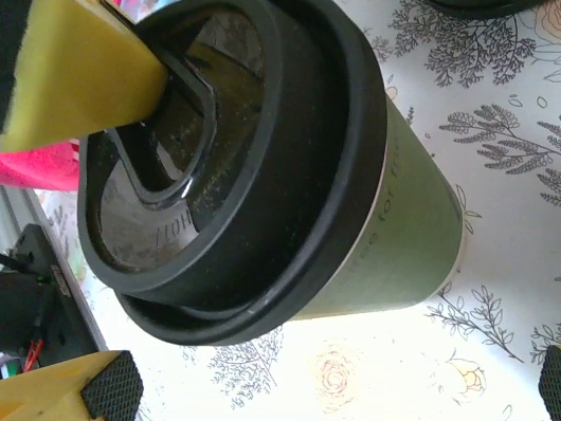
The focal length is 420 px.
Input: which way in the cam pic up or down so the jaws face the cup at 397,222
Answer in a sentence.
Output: In the camera picture, the jaws need to travel toward the cup at 397,222 by going up.
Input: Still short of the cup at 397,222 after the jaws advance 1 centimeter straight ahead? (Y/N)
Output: Y
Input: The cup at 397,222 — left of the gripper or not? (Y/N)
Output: N
